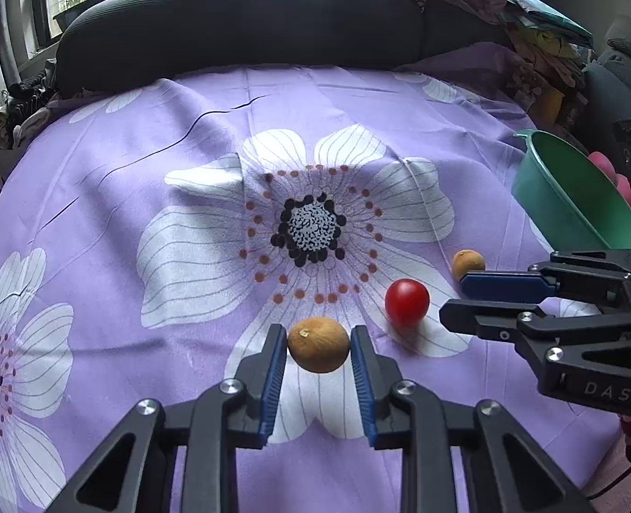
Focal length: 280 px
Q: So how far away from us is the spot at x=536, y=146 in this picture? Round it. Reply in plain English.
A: The depth is 9in.
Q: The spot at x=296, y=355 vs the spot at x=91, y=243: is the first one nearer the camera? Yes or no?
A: yes
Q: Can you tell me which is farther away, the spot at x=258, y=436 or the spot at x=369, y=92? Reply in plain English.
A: The more distant is the spot at x=369, y=92.
